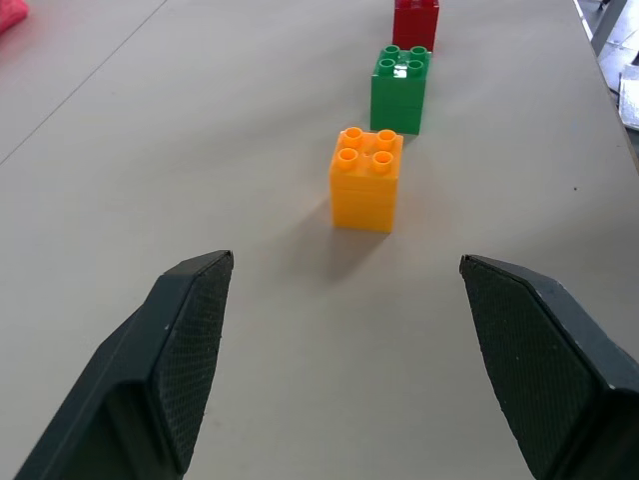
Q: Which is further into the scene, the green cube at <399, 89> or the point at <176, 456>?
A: It's the green cube at <399, 89>.
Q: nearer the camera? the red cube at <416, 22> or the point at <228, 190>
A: The point at <228, 190> is nearer.
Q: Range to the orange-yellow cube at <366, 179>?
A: It's 18 cm away.
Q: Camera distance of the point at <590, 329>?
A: It's 6 cm away.
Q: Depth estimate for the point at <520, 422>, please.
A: Its depth is about 7 cm.
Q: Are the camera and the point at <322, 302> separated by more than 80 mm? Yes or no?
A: Yes.
